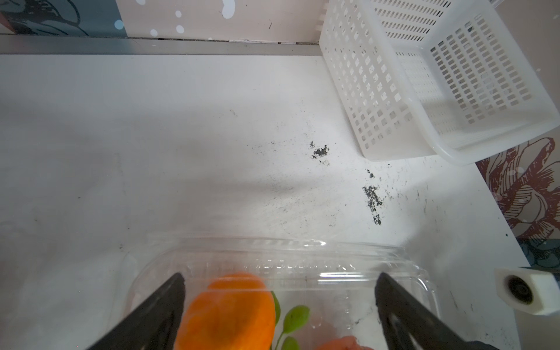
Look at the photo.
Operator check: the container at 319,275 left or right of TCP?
right
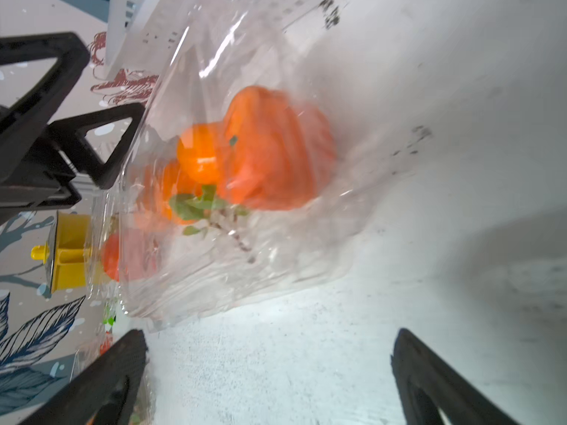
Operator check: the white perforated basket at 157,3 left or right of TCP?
left
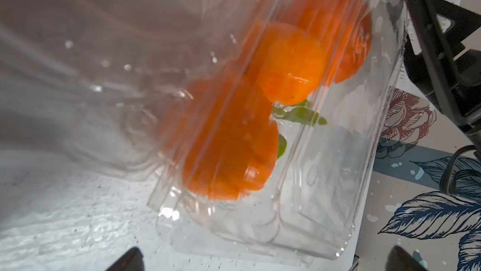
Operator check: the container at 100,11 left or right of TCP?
left
